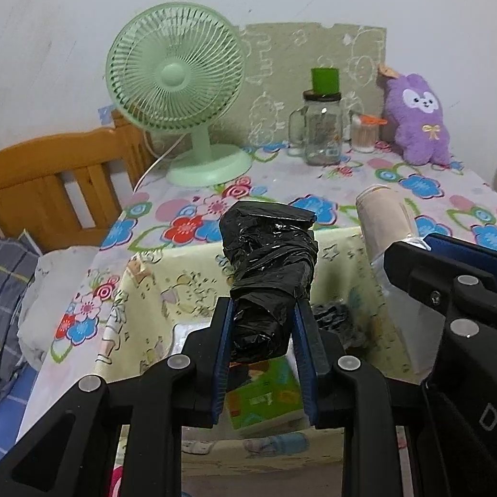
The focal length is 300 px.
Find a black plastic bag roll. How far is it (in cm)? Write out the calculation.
Position in the image: (269, 244)
Edges: (233, 282), (313, 276)
Size in pixels = √((313 - 233)² + (282 - 276)²) = 80 px
True size ≈ 3.7 cm
Depth = focal length × true size / size in pixels = 300 × 3.7 / 80 = 13.9 cm
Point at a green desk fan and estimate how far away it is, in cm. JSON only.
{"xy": [175, 64], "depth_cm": 35.4}
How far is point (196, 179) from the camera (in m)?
0.525
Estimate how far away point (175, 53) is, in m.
0.349
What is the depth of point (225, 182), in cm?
52.8
